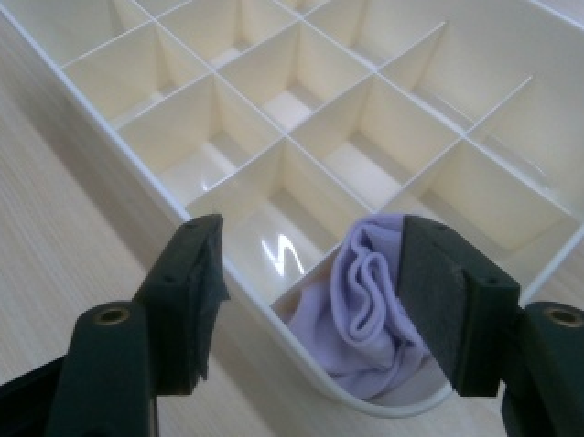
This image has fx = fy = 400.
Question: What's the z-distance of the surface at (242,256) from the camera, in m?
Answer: Around 0.213 meters.

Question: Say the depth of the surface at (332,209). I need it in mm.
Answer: Around 202 millimeters.

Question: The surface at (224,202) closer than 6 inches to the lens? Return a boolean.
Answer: False

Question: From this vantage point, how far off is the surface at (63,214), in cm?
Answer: Around 22.5 centimeters.

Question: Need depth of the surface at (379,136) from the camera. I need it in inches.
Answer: Around 9.4 inches.

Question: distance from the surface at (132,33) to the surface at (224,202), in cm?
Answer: Around 11.6 centimeters.

